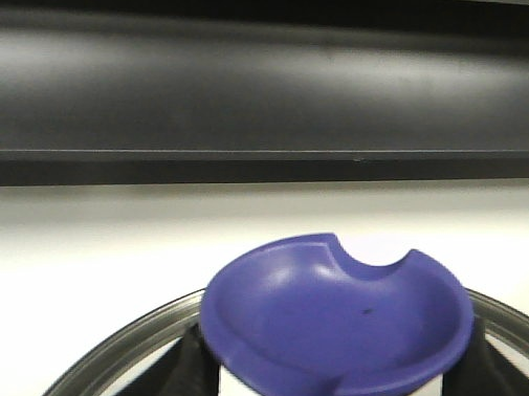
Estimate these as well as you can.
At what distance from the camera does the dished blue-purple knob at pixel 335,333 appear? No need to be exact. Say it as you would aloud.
five inches

